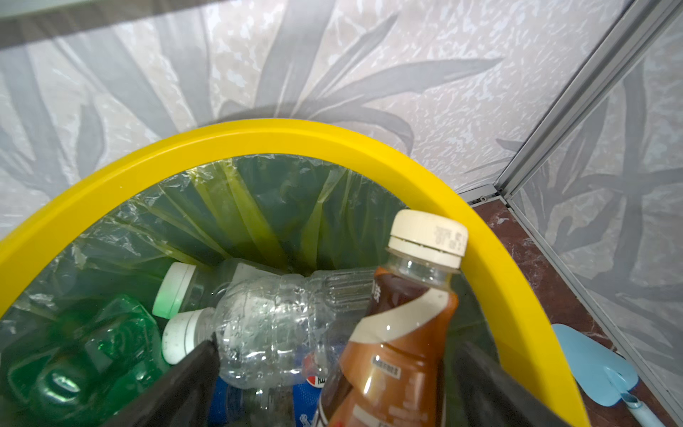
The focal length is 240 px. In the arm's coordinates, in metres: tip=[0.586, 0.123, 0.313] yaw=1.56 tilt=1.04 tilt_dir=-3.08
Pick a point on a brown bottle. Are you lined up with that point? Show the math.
Brown bottle: pixel (399, 333)
Spot straight below the gripper: (334, 356)
Offset right in the image ≈ 0.028 m
Offset up in the image ≈ 0.005 m
Image right, in the arm's axes = (cos(yaw), sin(yaw)) = (cos(1.56), sin(1.56)) = (0.011, 1.000)
Image up, in the arm's axes = (-sin(yaw), cos(yaw)) = (-1.000, 0.011)
Move = offset right * image right + offset up * image up = 0.028 * (0.011, 1.000) + 0.005 * (-1.000, 0.011) = (-0.005, 0.028) m
Goal = tip + move = (0.586, 0.123) + (-0.005, 0.028) = (0.581, 0.151) m
Distance to move = sqrt((-0.005)^2 + 0.028^2) = 0.028 m
Lined up (within 0.02 m)? 0.028 >= 0.02, so no
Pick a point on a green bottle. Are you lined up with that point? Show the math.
Green bottle: pixel (93, 351)
Spot straight below the gripper: (334, 356)
Offset right in the image ≈ -0.134 m
Offset up in the image ≈ 0.004 m
Image right, in the arm's axes = (cos(yaw), sin(yaw)) = (cos(1.56), sin(1.56)) = (0.011, 1.000)
Image up, in the arm's axes = (-sin(yaw), cos(yaw)) = (-1.000, 0.011)
Move = offset right * image right + offset up * image up = -0.134 * (0.011, 1.000) + 0.004 * (-1.000, 0.011) = (-0.005, -0.134) m
Goal = tip + move = (0.586, 0.123) + (-0.005, -0.134) = (0.581, -0.011) m
Distance to move = sqrt((-0.005)^2 + (-0.134)^2) = 0.134 m
Lined up (within 0.02 m)? 0.134 >= 0.02, so no
